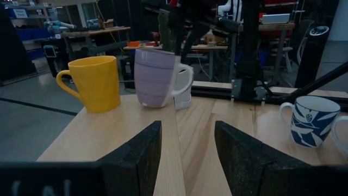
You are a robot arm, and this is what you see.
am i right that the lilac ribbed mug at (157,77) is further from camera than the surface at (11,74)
No.
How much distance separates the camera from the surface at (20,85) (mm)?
3353 millimeters.
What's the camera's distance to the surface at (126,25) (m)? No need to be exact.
3.87 meters.
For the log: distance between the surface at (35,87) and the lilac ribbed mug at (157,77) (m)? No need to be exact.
3.88 meters.
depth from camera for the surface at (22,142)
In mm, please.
1740 millimeters.
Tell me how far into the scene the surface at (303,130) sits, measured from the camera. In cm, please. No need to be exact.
41 centimeters.
